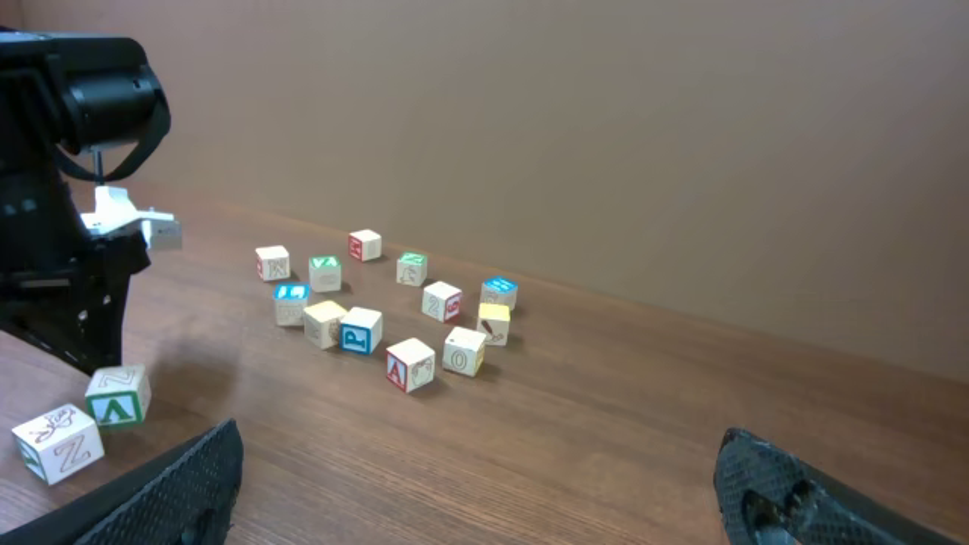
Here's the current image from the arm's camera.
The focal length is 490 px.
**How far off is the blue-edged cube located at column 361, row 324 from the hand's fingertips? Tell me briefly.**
Close to 35.6 centimetres.

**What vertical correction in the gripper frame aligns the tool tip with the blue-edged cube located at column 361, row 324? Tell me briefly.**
Go 15.2 centimetres down.

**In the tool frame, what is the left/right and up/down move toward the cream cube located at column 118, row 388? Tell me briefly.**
The gripper should go 24.4 centimetres left and 13.6 centimetres down.

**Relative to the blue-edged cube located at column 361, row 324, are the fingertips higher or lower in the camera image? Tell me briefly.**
The fingertips are lower in the camera image.

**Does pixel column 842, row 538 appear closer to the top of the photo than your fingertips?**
No.

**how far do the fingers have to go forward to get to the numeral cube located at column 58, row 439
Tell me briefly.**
About 14.4 centimetres.

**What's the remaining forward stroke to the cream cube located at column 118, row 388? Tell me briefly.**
Something like 19.1 centimetres.

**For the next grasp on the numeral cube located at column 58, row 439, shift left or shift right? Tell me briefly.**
Confirmed: left.

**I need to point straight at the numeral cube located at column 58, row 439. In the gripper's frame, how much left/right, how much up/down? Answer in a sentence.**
It's 24.7 centimetres left and 13.6 centimetres down in the gripper's frame.

